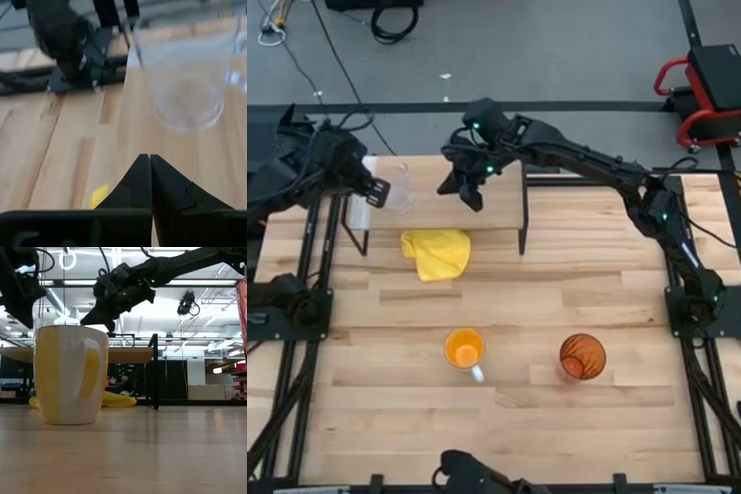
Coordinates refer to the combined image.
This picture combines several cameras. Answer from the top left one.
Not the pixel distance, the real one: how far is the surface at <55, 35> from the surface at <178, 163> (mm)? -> 326 mm
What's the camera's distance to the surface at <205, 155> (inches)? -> 7.2 in
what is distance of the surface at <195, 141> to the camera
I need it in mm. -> 193 mm
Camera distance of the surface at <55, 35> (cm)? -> 39.5 cm
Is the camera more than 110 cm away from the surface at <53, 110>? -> no
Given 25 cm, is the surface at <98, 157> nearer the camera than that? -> no
